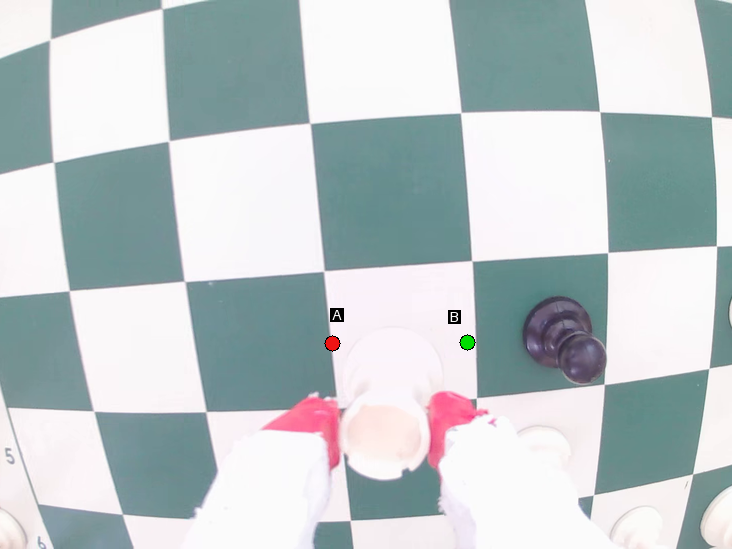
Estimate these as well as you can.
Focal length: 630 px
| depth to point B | 16.2cm |
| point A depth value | 16.3cm |
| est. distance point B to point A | 3.5cm |
